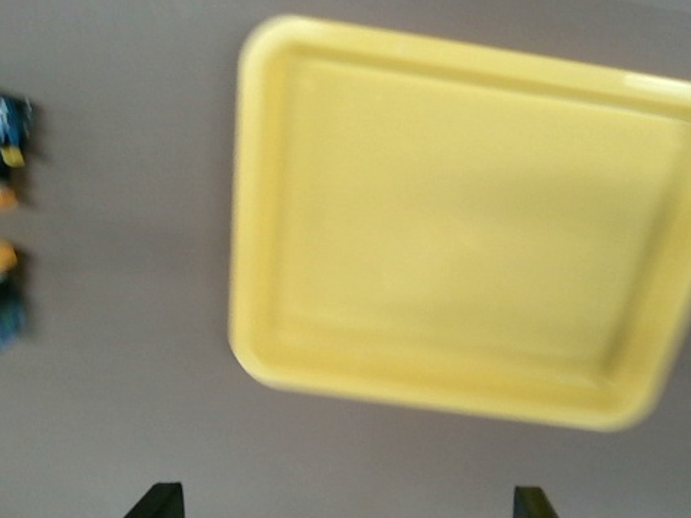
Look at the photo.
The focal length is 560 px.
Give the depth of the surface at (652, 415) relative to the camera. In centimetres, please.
Around 45 cm.
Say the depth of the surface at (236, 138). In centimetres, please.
The depth is 41 cm.
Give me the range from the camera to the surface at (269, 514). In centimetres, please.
Somewhere near 53 cm.
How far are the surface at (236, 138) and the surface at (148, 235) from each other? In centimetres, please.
Best guess: 11 cm.
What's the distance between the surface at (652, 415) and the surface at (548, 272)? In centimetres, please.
About 17 cm apart.
